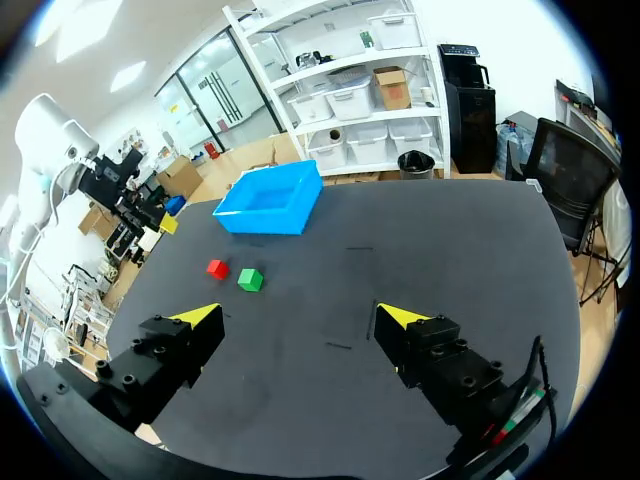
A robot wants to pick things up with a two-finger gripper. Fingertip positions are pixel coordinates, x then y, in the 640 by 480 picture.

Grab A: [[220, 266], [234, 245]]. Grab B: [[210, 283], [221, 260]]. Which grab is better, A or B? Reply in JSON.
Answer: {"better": "B", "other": "finger_hits_object"}

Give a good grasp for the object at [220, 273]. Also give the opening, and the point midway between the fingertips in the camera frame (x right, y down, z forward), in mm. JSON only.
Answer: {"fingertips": [[211, 281], [228, 261]], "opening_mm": 57, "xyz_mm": [-188, 82, 422]}

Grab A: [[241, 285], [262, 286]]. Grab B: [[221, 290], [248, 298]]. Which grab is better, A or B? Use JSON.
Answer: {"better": "A", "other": "misses"}

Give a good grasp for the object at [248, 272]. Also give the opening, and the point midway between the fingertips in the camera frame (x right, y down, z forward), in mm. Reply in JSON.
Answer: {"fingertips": [[236, 291], [271, 275]], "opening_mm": 75, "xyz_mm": [-97, 90, 365]}

